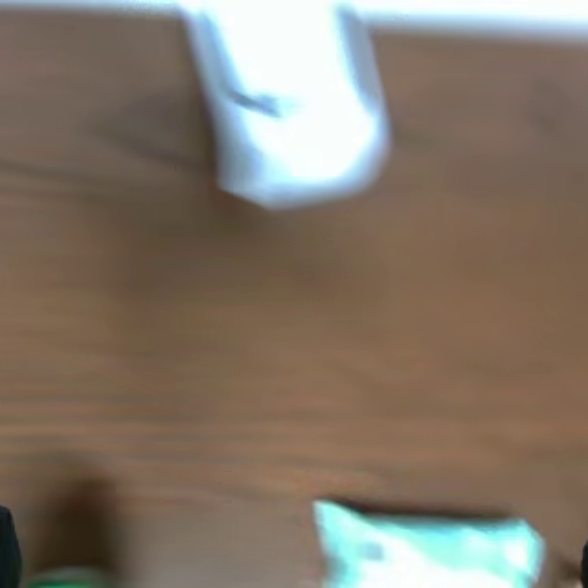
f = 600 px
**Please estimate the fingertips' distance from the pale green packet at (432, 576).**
27.6 cm

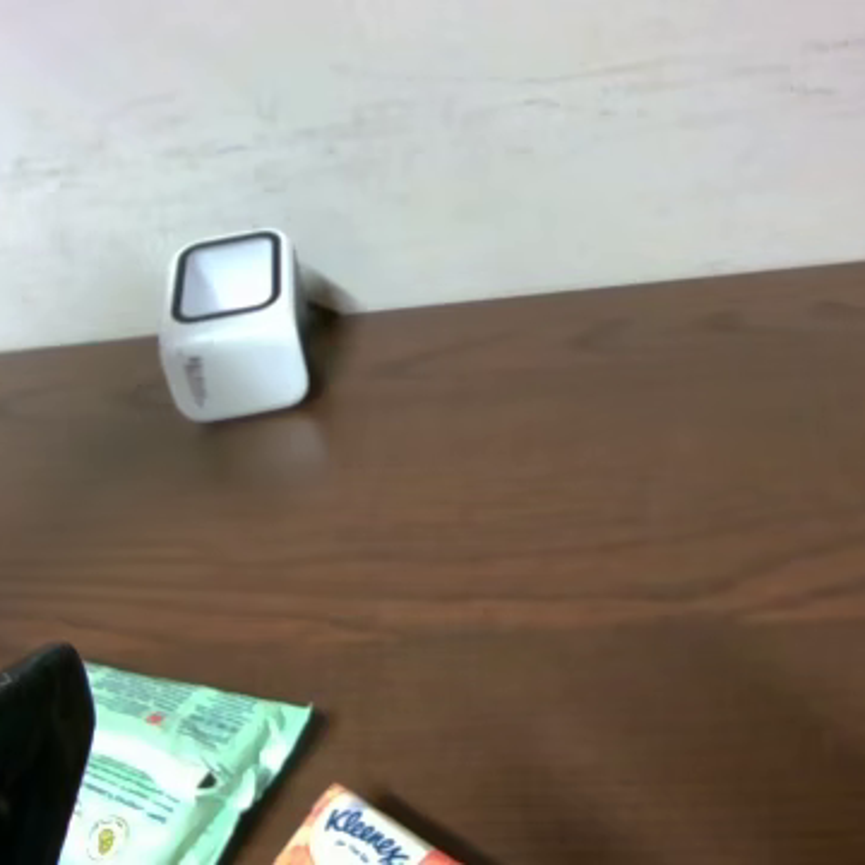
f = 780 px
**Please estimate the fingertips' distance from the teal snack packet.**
20.1 cm

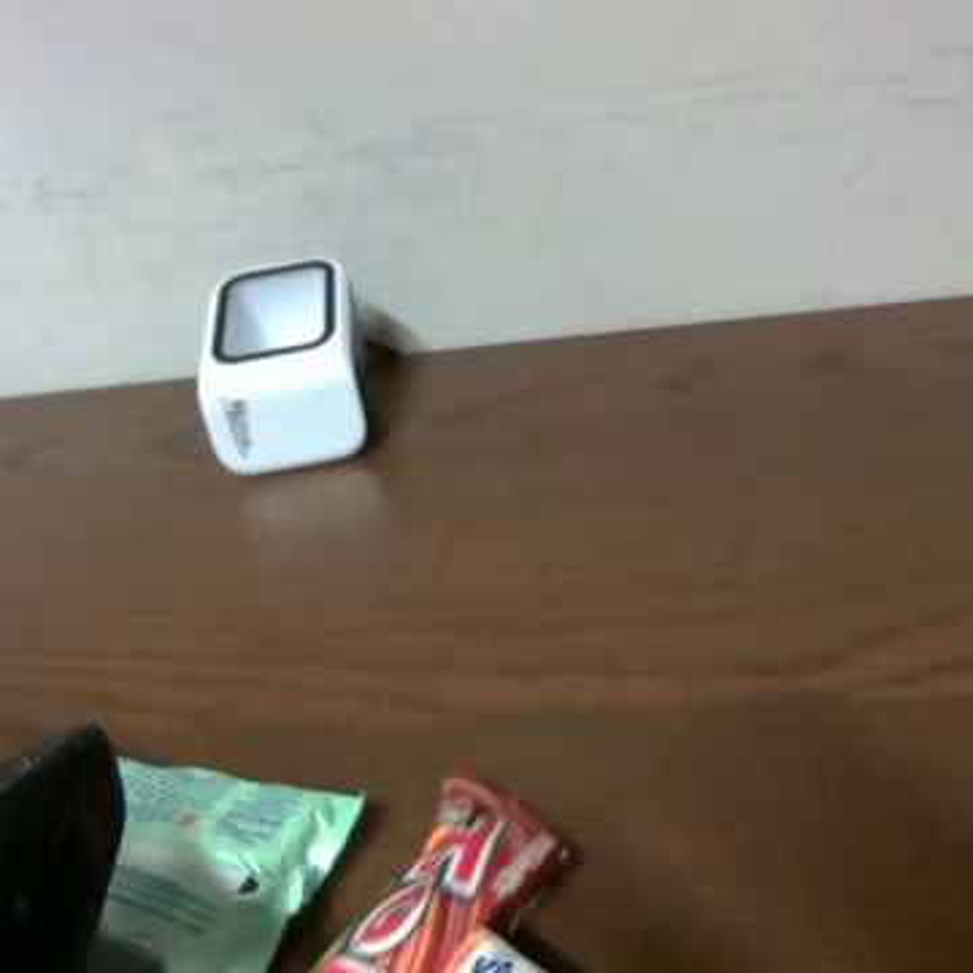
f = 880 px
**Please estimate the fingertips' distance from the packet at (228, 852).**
20.3 cm

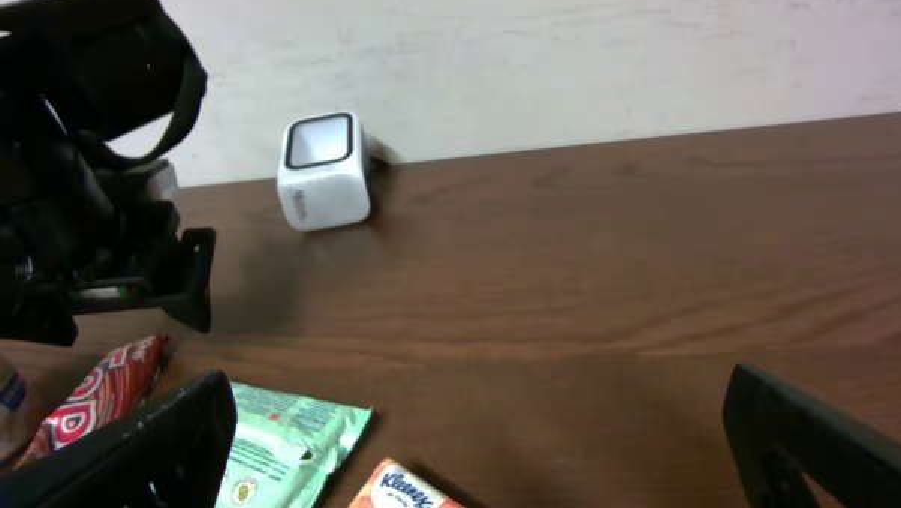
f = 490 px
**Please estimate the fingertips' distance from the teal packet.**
20.8 cm

